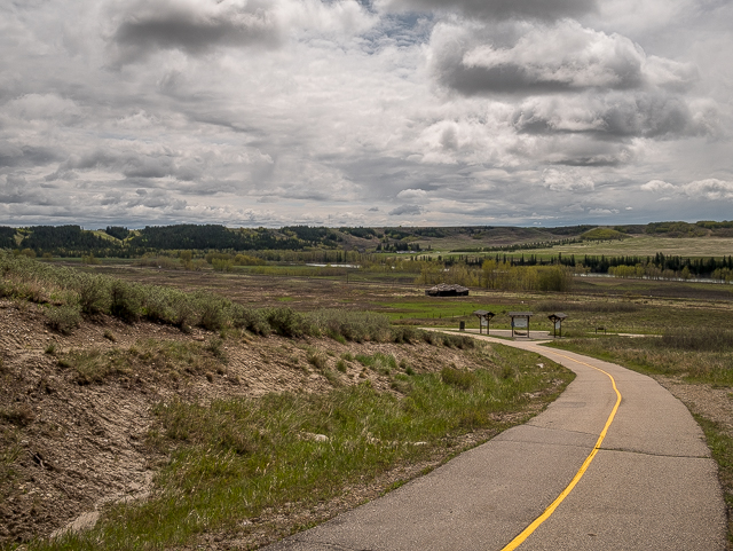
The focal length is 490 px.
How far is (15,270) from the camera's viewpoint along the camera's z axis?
1184cm

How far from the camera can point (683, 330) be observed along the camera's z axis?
44.5 metres

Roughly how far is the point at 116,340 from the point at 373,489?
7105 mm

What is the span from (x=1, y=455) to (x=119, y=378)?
308 cm

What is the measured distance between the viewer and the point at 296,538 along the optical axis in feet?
18.5

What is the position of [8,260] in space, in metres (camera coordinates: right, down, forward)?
(-8.86, -0.37, 12.22)

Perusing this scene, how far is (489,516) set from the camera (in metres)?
6.18

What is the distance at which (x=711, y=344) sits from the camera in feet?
134

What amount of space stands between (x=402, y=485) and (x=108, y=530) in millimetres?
3987

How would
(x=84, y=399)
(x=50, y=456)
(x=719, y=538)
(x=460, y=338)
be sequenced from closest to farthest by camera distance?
1. (x=719, y=538)
2. (x=50, y=456)
3. (x=84, y=399)
4. (x=460, y=338)

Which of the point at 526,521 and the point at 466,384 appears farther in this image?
the point at 466,384

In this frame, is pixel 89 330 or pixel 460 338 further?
pixel 460 338

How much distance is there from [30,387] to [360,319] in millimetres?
15959

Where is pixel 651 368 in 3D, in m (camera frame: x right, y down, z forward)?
(14.92, 4.86, 25.86)

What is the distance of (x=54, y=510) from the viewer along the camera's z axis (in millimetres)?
6090

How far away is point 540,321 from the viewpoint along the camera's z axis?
71.6 meters

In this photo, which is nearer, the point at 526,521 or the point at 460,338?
the point at 526,521

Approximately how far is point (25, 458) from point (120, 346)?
14.4 ft

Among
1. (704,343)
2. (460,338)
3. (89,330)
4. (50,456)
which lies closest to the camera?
(50,456)

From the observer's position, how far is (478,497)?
6.83m

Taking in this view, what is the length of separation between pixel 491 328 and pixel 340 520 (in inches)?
2191

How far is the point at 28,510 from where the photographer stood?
5855mm

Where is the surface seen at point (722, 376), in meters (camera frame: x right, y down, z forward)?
(14.56, 4.13, 20.20)
